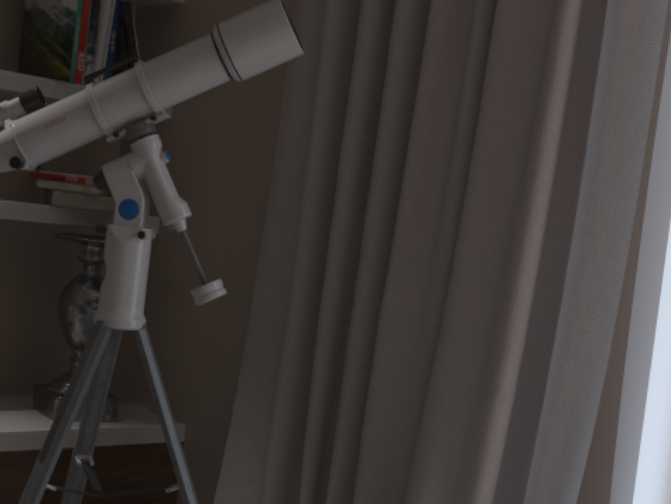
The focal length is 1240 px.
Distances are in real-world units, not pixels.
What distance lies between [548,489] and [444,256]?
1.71 ft

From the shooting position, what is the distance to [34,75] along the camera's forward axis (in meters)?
3.30

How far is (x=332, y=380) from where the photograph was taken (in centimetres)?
279

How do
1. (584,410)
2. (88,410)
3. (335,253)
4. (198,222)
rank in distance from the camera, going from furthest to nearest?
(198,222)
(335,253)
(88,410)
(584,410)

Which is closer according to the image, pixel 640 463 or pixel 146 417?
pixel 640 463

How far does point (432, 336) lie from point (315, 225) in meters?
0.46

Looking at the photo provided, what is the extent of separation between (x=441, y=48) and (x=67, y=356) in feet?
5.26

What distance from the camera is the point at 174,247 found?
11.4 ft

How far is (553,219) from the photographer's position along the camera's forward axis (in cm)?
246

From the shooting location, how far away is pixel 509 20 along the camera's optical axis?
2479mm

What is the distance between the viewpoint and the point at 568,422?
234 centimetres

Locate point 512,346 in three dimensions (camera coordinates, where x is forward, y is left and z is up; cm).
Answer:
(237, -34, -18)

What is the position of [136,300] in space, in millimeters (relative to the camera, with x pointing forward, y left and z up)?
(2402, 385, -93)

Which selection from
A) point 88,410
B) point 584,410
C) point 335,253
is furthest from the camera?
point 335,253

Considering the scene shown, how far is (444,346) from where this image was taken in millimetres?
2463

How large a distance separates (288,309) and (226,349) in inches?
18.9

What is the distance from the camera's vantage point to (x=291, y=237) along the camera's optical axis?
2.99m

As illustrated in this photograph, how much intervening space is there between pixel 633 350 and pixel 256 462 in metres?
0.99

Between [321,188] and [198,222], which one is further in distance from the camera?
[198,222]

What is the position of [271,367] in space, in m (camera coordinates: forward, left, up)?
(2.97, 0.15, -0.28)

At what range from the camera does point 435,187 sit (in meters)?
2.62

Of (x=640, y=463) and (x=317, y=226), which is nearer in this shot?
(x=640, y=463)

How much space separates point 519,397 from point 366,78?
0.80m
